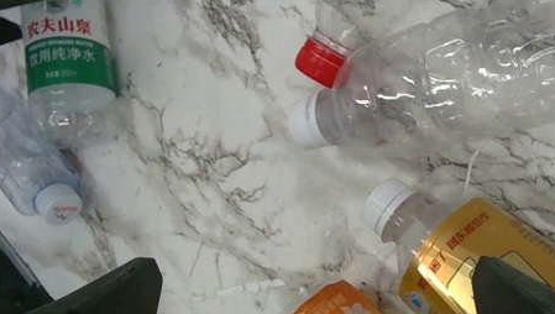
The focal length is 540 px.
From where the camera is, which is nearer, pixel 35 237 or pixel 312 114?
pixel 312 114

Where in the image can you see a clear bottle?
(539, 36)

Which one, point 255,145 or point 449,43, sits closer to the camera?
point 449,43

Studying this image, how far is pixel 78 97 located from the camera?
430mm

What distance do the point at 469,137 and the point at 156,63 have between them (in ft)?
0.880

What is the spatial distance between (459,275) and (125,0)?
37.1 cm

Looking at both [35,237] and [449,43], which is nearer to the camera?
[449,43]

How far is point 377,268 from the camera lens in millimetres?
315

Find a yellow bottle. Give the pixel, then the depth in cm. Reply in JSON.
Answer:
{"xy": [480, 236], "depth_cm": 22.5}

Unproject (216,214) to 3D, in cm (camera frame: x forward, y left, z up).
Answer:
(39.5, 4.3, -4.2)

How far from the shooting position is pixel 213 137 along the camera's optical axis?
40.3 cm

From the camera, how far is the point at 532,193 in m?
0.265

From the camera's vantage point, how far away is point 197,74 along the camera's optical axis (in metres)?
0.417

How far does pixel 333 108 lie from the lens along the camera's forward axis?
288mm

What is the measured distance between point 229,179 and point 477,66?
0.210 m

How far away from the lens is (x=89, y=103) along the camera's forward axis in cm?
43.8

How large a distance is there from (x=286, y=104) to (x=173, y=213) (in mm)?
129

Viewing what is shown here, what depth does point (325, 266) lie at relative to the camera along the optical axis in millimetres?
337

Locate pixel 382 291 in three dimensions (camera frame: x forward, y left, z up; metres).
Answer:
(0.312, -0.063, -0.080)
